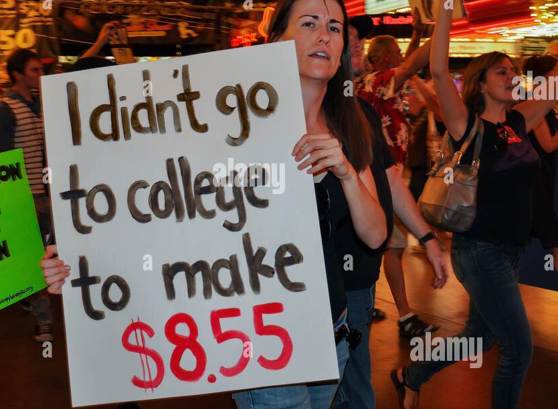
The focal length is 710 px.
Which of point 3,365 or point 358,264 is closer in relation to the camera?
point 358,264

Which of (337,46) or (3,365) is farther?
(3,365)

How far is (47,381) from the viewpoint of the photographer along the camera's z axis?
199 inches

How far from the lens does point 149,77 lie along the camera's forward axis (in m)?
2.19

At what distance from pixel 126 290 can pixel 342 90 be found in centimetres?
105

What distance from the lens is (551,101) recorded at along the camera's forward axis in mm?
3977

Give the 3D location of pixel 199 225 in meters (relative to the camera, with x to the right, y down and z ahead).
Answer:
(-0.24, 0.06, 2.12)

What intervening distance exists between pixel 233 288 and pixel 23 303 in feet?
17.7

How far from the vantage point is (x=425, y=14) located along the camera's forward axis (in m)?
5.20

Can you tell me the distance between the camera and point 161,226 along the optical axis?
2131mm

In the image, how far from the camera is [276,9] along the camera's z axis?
2486 mm

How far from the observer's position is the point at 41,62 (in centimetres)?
615

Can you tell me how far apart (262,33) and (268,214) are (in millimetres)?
917

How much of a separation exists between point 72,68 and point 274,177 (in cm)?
169

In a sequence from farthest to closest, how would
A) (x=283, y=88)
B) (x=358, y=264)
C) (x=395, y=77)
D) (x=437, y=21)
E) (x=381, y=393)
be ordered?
(x=395, y=77) > (x=381, y=393) > (x=437, y=21) > (x=358, y=264) > (x=283, y=88)

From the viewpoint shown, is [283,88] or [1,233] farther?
[1,233]

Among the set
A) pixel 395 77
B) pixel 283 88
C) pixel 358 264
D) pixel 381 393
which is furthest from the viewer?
pixel 395 77

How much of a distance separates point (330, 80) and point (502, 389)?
6.58 feet

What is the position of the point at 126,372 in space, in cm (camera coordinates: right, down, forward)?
(-46, 51, 212)

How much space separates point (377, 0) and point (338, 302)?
14.4 metres

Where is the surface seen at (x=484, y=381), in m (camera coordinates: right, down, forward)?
(1.45, 1.25, 5.06)

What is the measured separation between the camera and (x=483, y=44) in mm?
20670

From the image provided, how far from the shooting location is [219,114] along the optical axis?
215cm
